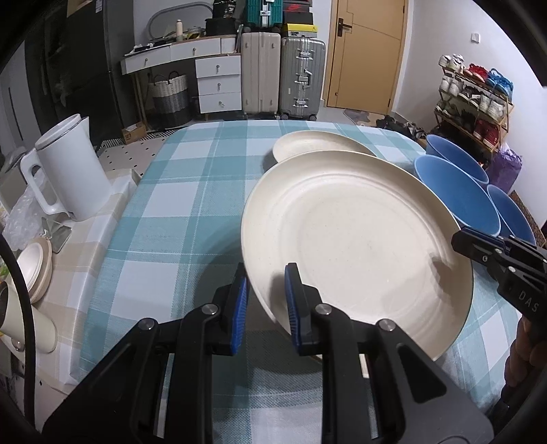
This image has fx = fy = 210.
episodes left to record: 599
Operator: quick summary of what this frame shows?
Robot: A black gripper is at a large round cream plate over a checked table, with another pale plate behind it, blue bowls to the right and a white jug on the left.
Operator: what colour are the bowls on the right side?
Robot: They're blue.
Operator: Find the depth of the checked teal-and-white tabletop seen at (191, 192). Report lengths in cm. Answer in JSON.
Robot: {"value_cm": 33}
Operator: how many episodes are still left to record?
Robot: There are 599 episodes left to record.
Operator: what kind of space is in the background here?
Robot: It's an indoor room with suitcases, a door and a shoe rack along the back.
